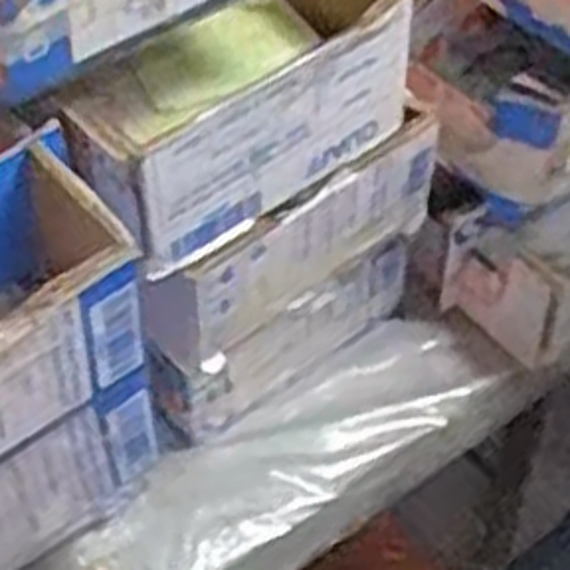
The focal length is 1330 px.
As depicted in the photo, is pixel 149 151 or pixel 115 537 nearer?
pixel 149 151

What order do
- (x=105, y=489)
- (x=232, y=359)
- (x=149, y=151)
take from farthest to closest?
(x=232, y=359) > (x=105, y=489) > (x=149, y=151)

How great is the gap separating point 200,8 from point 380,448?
0.896 feet

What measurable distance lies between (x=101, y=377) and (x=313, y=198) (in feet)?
0.496

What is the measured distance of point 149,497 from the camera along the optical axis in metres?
0.680

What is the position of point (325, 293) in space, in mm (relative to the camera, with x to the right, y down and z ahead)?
(20, 5, 669)

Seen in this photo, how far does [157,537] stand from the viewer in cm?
67.0

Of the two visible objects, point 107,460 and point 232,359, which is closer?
point 107,460

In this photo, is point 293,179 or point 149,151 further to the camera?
point 293,179

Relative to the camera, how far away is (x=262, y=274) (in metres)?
0.618

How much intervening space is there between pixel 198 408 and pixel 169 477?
0.042 metres

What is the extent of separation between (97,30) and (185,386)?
0.213 metres

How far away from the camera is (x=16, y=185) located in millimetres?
518

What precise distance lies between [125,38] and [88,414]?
0.497ft

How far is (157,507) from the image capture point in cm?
67.9

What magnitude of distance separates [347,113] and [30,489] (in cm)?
21.8

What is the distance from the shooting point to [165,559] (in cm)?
66.0

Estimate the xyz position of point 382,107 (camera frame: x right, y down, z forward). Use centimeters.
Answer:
(4.5, -8.1, 61.7)

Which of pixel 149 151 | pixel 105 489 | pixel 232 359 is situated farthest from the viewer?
pixel 232 359

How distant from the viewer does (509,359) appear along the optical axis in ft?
2.394

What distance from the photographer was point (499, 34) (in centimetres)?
74.5

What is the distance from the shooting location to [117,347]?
0.512 metres

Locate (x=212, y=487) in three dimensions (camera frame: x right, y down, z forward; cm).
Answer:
(-3.7, 10.5, 68.3)
